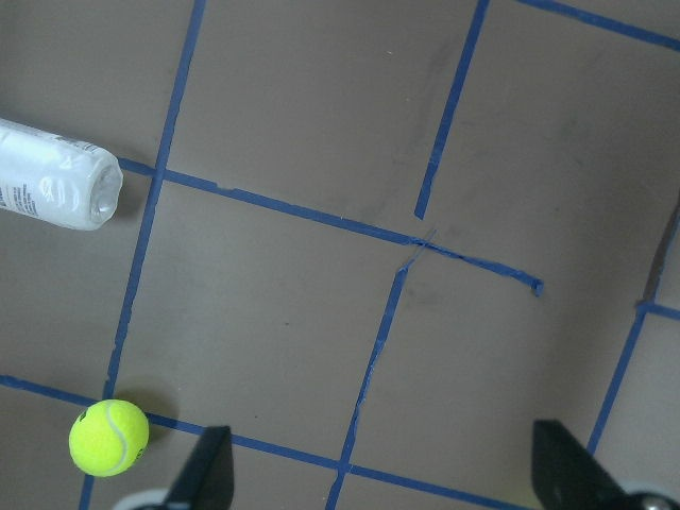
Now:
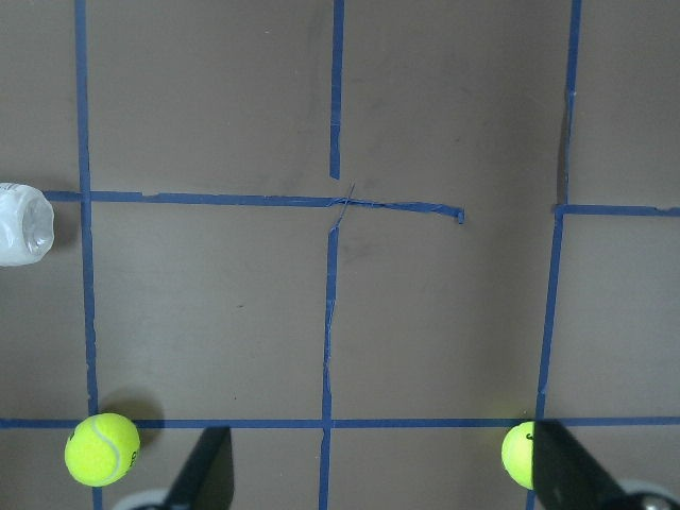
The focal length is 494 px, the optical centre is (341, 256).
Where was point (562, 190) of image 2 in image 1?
[652, 288]
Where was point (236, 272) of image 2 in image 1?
[291, 288]
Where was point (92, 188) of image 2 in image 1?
[168, 167]
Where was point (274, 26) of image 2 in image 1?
[398, 46]
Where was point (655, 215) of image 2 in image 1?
out of view
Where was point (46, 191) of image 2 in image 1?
[121, 159]
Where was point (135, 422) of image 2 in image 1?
[148, 416]
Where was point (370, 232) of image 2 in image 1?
[440, 281]
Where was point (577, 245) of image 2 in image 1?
[651, 348]
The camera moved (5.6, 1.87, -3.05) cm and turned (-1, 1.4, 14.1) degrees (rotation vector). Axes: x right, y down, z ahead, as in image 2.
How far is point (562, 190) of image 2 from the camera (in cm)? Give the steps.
Match in image 1: (652, 288)
Lens distortion: small
Without the rotation = (652, 288) rotated by (1, -1.4, -14.1) degrees = (633, 205)
Parallax in x = 633 - 562 = 71 px
Pixels from centre = 633 - 341 = 292 px
Depth = (focal length * move right - pixels from centre * move ahead) / parallax = (494 * 5.6 - 292 * (-3.05)) / 71 = (2766.4 - (-890.6)) / 71 = 3657 / 71 = 51.5 cm
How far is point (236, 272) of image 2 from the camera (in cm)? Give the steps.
Match in image 1: (291, 288)
Lens distortion: small
Without the rotation = (291, 288) rotated by (1, -1.4, -14.1) degrees = (287, 292)
Parallax in x = 287 - 236 = 51 px
Pixels from centre = 287 - 341 = -54 px
Depth = (focal length * move right - pixels from centre * move ahead) / parallax = (494 * 5.6 - (-54) * (-3.05)) / 51 = (2766.4 - 164.7) / 51 = 2601.7 / 51 = 51.0 cm
